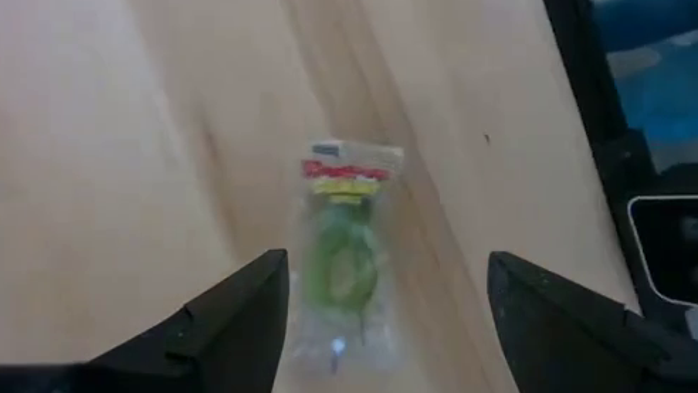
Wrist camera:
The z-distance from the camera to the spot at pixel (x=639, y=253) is 17.6 cm.
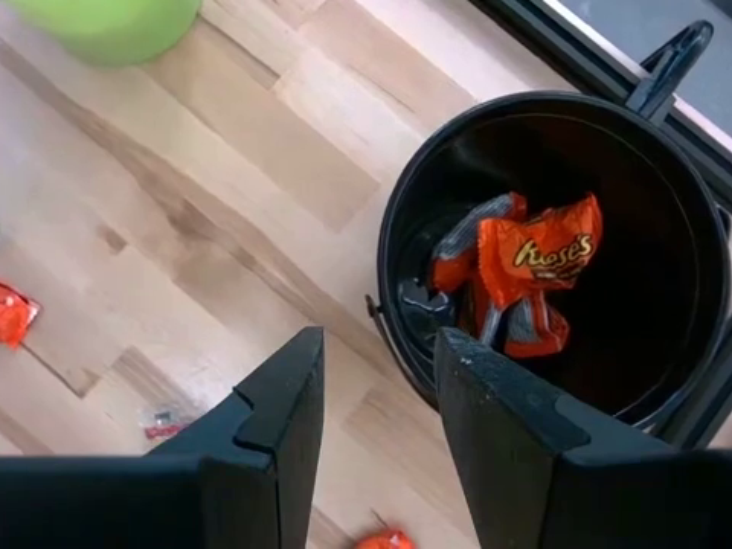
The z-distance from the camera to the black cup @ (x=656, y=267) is 24.2 cm.
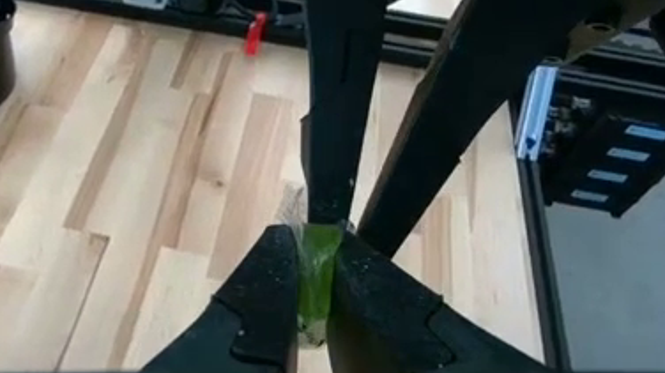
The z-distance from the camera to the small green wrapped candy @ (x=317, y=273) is 9.3 cm.
